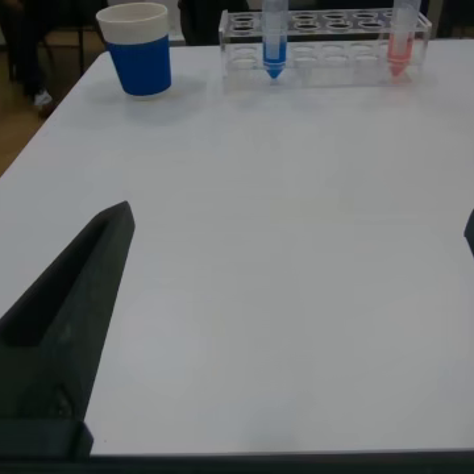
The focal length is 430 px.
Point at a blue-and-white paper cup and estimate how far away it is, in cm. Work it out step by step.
Pixel: (148, 77)
Endpoints: (109, 53), (167, 47)
Apparent size = √((167 − 109)² + (53 − 47)²) = 58 px
Actual size ≈ 6.3 cm
Distance from the camera = focal length × actual size / apparent size = 430 × 6.3 / 58 = 46.7 cm
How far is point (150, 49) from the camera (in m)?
0.461
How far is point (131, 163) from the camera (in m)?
0.403
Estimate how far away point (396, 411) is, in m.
0.224
